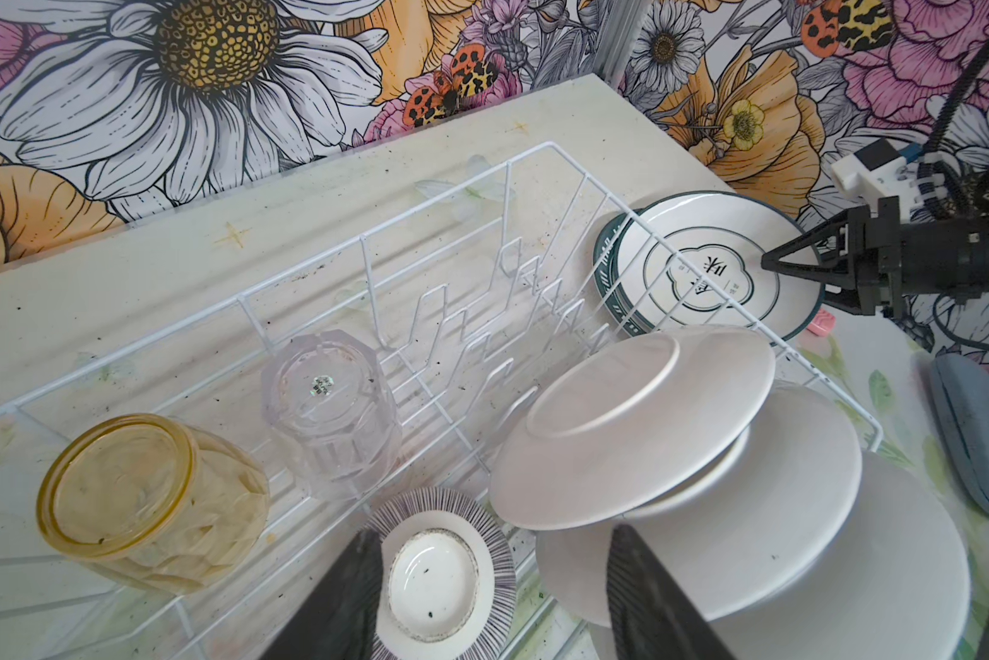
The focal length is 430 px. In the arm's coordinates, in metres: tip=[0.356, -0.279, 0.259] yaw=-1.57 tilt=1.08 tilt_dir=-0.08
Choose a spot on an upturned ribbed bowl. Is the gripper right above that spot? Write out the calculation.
Upturned ribbed bowl: pixel (437, 589)
Going straight down, the gripper lands at: (445, 602)
Gap right in the picture ≈ -0.005 m
Gap up in the picture ≈ 0.005 m
Picture right, in the arm's axes = (cos(yaw), sin(yaw)) = (cos(-1.57), sin(-1.57)) = (0.001, -1.000)
Picture up, in the arm's axes = (-sin(yaw), cos(yaw)) = (1.000, 0.001)
Move = gap right × picture right + gap up × picture up = -0.005 × (0.001, -1.000) + 0.005 × (1.000, 0.001) = (0.005, 0.005) m
New position = tip + move = (0.356, -0.279) + (0.005, 0.005) = (0.361, -0.274) m
Length of the move = √(0.005² + 0.005²) = 0.007 m
Lined up (within 0.02 m)? 0.007 < 0.02, so yes
